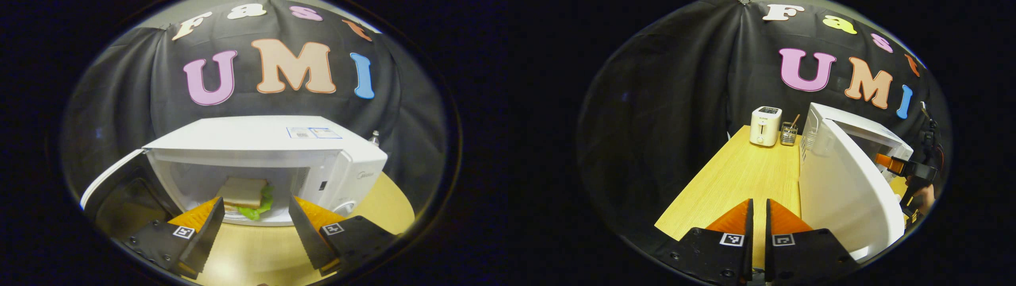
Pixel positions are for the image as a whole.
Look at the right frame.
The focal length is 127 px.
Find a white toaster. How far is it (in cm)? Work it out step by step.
Position in the image: (765, 125)
Edges: (750, 123), (778, 128)
Size in the image = √((778 - 750)² + (128 - 123)²) = 28 px
Physical size ≈ 12.4 cm
Distance from the camera = focal length · physical size / size in the image = 127 · 12.4 / 28 = 56.2 cm
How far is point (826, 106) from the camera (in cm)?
44.0
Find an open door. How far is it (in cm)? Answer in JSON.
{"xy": [845, 190], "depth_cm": 13.3}
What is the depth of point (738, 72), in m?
0.631
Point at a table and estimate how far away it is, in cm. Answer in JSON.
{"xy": [738, 170], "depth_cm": 41.3}
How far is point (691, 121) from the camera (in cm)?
50.0
